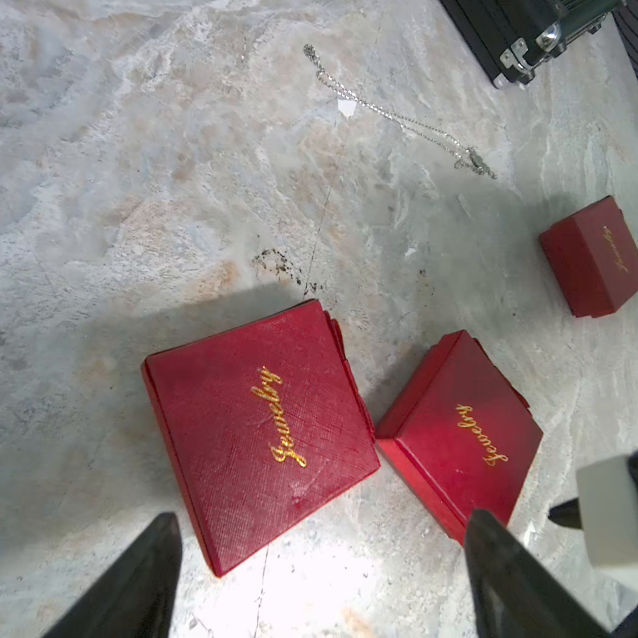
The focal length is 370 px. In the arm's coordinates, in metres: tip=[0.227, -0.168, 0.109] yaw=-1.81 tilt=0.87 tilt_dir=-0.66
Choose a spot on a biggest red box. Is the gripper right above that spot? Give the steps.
Biggest red box: at (258, 433)
Going straight down, the gripper lands at: (250, 489)
Offset right in the image ≈ 0.002 m
Offset up in the image ≈ 0.021 m
Image right, in the arm's axes = (cos(yaw), sin(yaw)) = (cos(-1.81), sin(-1.81)) = (-0.237, -0.972)
Image up, in the arm's axes = (-sin(yaw), cos(yaw)) = (0.972, -0.237)
Move = offset right × image right + offset up × image up = 0.002 × (-0.237, -0.972) + 0.021 × (0.972, -0.237) = (0.020, -0.007) m
Goal = tip + move = (0.227, -0.168) + (0.020, -0.007) = (0.247, -0.175) m
Length of the move = √(0.020² + (-0.007)²) = 0.021 m
Lined up (within 0.02 m)? 0.021 ≥ 0.02, so no
